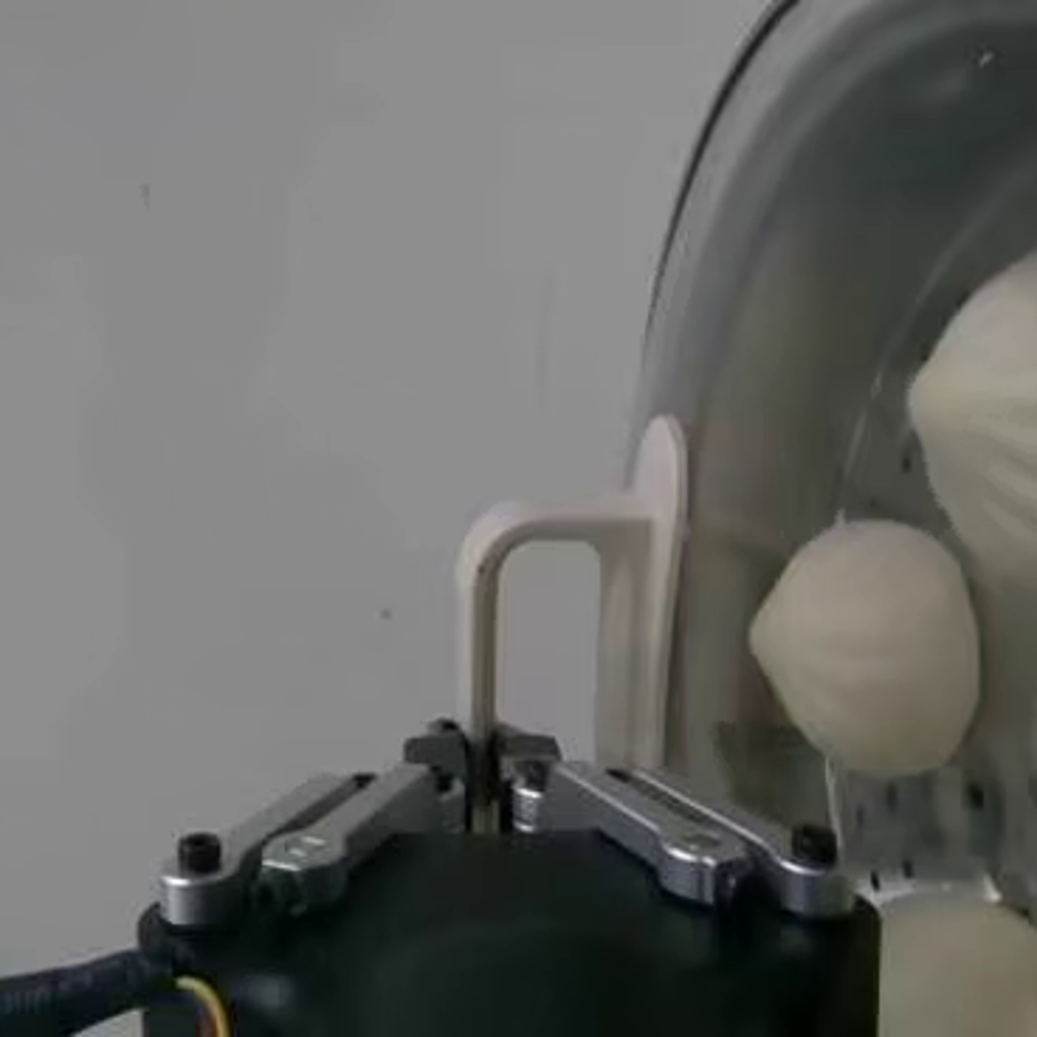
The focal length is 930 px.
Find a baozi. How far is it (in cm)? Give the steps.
Pixel: (866, 624)
Edges: (863, 522), (863, 770)
Size in the image = 770 - 522 = 248 px
Real size ~ 7.4 cm
Distance from the camera = focal length * real size / size in the image = 930 * 7.4 / 248 = 27.8 cm
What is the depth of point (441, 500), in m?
0.522
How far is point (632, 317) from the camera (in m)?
0.506
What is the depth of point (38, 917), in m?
0.568
